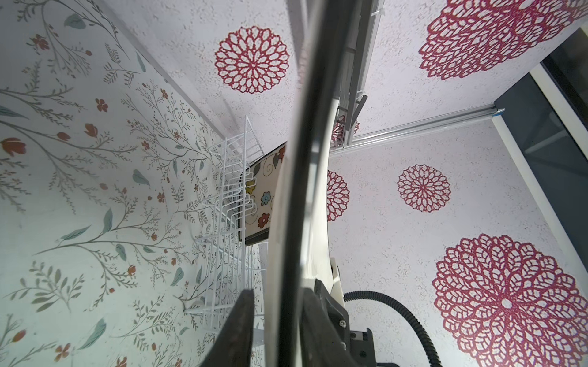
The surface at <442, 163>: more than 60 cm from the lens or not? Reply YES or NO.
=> YES
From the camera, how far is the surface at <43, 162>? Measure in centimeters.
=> 19.9 cm
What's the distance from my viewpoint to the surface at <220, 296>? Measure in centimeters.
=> 45.9 cm
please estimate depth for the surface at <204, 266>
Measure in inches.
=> 16.5 in
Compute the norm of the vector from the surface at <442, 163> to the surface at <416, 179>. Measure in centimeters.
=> 10.9 cm
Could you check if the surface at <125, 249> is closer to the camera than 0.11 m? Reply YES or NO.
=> NO
